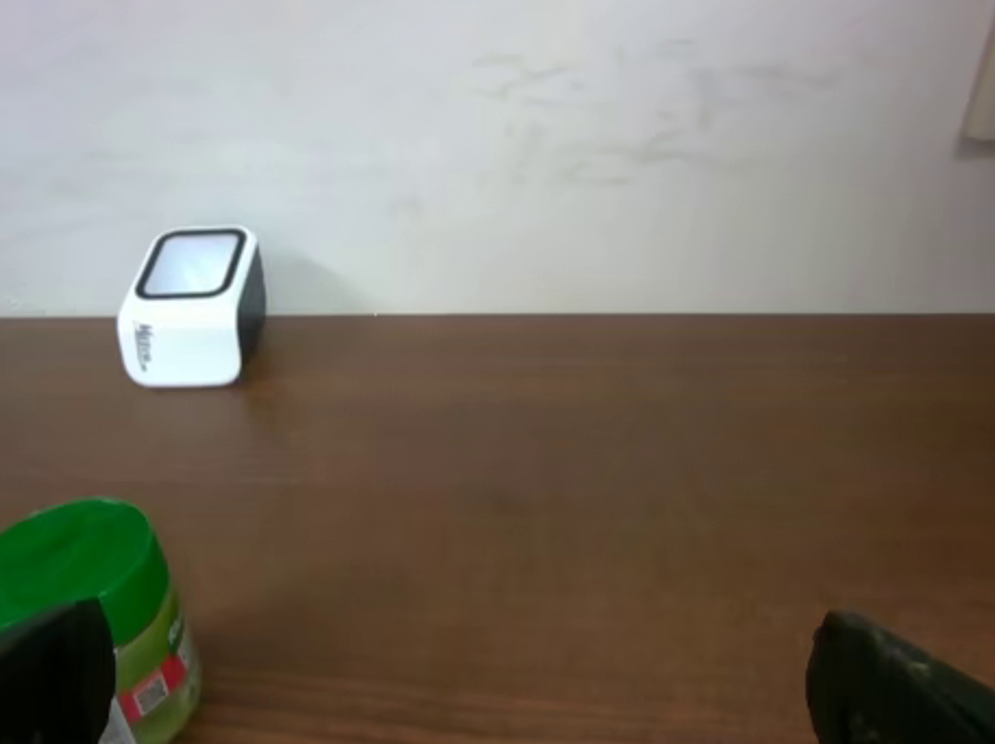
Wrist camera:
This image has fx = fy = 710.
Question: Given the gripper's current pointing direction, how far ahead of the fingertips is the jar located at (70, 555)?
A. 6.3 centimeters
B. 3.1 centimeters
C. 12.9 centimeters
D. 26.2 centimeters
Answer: C. 12.9 centimeters

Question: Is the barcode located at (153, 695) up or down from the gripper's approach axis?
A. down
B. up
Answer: A. down

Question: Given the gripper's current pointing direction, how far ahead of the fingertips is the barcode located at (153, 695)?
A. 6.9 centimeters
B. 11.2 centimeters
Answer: B. 11.2 centimeters

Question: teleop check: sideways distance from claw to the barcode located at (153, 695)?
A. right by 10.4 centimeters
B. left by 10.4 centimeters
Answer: B. left by 10.4 centimeters

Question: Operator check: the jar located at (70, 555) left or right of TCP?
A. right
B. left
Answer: B. left

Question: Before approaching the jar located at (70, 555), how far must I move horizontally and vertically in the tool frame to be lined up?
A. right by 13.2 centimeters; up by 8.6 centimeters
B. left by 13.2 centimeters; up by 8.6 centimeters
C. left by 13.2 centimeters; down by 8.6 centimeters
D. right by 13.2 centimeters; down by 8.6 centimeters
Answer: C. left by 13.2 centimeters; down by 8.6 centimeters

